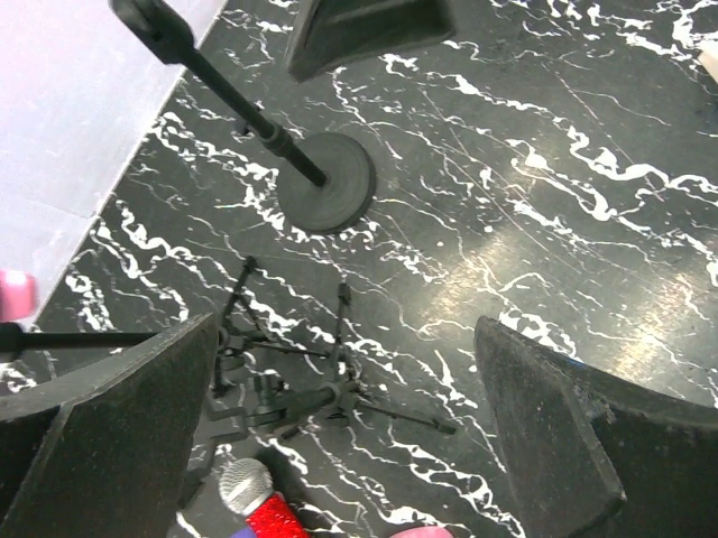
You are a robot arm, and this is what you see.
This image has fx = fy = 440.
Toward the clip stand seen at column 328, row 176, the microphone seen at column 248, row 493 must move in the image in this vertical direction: up.
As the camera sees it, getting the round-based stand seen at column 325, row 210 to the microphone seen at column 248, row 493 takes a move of 73mm to the left, 282mm down and 46mm back.
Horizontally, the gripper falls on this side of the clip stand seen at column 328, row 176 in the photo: right
